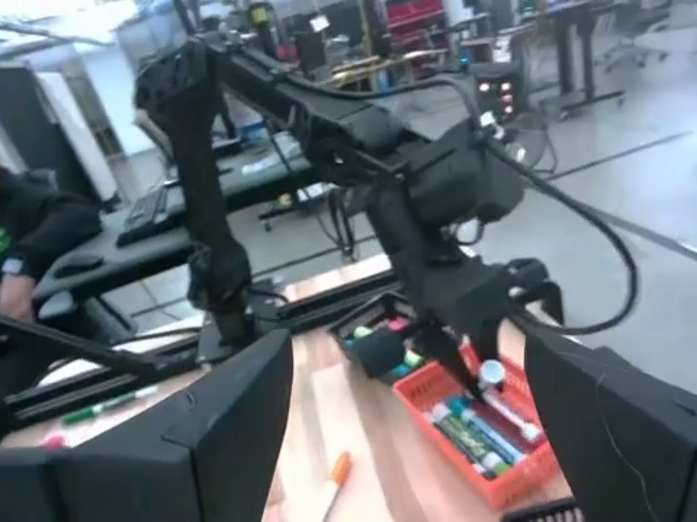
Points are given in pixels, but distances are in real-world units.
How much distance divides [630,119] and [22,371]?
452.5 centimetres

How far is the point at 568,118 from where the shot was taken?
4.412m

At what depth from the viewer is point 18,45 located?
157.32 inches

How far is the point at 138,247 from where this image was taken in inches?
44.51

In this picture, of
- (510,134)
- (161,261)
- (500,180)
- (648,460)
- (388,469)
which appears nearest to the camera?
(648,460)

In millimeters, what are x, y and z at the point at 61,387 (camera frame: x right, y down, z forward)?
(-441, 195, 730)

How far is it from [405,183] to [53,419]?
0.639 metres

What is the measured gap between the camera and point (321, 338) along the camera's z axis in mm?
696

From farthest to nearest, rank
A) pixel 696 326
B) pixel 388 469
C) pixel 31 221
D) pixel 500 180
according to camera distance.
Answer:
1. pixel 696 326
2. pixel 31 221
3. pixel 388 469
4. pixel 500 180

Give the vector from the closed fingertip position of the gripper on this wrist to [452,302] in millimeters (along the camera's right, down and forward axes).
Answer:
(67, 13, 254)

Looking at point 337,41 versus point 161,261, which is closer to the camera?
point 161,261

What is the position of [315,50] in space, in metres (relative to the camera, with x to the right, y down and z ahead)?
(-0.310, -2.014, 4.487)

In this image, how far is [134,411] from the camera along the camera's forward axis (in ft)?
2.155

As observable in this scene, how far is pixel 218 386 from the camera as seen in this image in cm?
7.6

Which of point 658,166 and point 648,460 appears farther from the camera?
point 658,166

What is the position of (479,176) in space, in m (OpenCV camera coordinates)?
(0.093, -0.060, 0.331)

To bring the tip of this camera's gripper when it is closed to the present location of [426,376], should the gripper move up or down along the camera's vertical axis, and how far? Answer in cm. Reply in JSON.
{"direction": "down", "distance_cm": 10.2}

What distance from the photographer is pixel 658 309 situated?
5.957 ft

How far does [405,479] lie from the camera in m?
0.442

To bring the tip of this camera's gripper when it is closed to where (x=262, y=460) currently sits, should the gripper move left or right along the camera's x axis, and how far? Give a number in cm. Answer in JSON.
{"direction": "left", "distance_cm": 2.9}

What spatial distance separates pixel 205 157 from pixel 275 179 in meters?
0.560

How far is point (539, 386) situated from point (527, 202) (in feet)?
10.580

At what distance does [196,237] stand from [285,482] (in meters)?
0.321

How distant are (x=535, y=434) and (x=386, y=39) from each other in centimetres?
481.5

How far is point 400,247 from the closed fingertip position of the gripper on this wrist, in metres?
0.285

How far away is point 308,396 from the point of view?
58.7 cm

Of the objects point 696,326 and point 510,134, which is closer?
point 696,326
